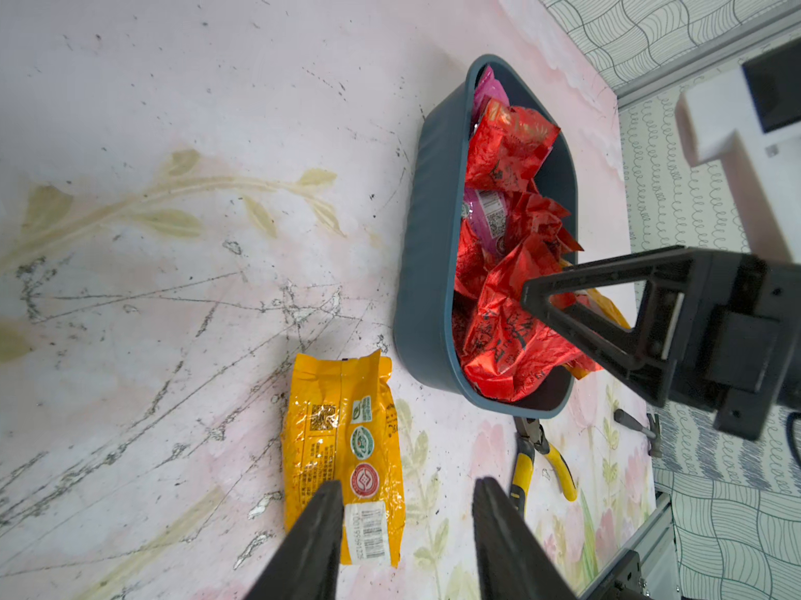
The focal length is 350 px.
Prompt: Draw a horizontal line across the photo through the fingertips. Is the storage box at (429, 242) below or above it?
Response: above

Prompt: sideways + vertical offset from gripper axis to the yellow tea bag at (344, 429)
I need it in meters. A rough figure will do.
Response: 0.03 meters to the left and 0.05 meters down

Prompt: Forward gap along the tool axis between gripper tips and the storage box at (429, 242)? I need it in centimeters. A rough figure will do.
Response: about 16 centimeters

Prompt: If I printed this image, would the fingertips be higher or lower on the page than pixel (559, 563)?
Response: higher

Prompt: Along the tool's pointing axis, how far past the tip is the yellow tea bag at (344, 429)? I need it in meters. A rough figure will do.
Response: about 0.07 meters

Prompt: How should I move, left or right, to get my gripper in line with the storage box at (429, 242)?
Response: right

